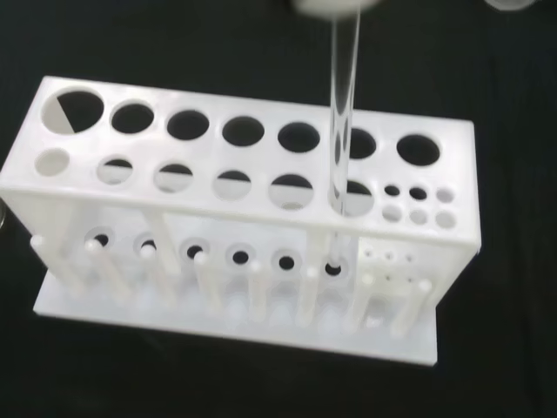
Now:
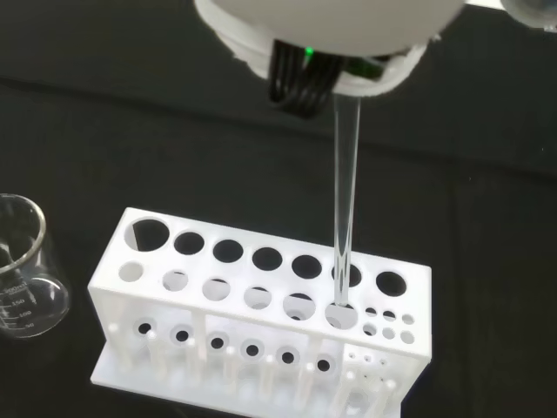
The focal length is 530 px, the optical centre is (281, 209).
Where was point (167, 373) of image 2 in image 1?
[131, 294]
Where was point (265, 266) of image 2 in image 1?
[240, 142]
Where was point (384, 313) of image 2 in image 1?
[410, 191]
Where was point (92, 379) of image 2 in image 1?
[36, 309]
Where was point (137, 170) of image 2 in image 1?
[77, 46]
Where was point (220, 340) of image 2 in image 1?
[198, 248]
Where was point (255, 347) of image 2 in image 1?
[244, 254]
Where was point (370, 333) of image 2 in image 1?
[392, 219]
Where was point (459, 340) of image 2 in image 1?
[505, 224]
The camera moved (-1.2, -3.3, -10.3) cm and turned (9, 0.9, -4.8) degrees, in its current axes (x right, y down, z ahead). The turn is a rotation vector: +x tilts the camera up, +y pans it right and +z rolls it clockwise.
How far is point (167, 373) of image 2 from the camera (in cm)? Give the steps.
In image 1: (131, 294)
Lens distortion: small
With the camera's turn undone = (131, 294) rotated by (-9, -0.9, 4.8) degrees = (106, 369)
Parallax in x = 106 - 167 = -61 px
Pixels from centre = 106 - 281 = -175 px
Depth = (focal length * move right - pixels from centre * move ahead) / parallax = (530 * (-1.2) - (-175) * (-10.3)) / (-61) = (-636 - 1802.5) / (-61) = -2438.5 / (-61) = 40.0 cm
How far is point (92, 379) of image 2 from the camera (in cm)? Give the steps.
In image 1: (36, 309)
Lens distortion: small
With the camera's turn undone = (36, 309) rotated by (-9, -0.9, 4.8) degrees = (4, 377)
Parallax in x = 4 - 92 = -88 px
Pixels from centre = 4 - 281 = -277 px
Depth = (focal length * move right - pixels from centre * move ahead) / parallax = (530 * (-1.2) - (-277) * (-10.3)) / (-88) = (-636 - 2853.1) / (-88) = -3489.1 / (-88) = 39.6 cm
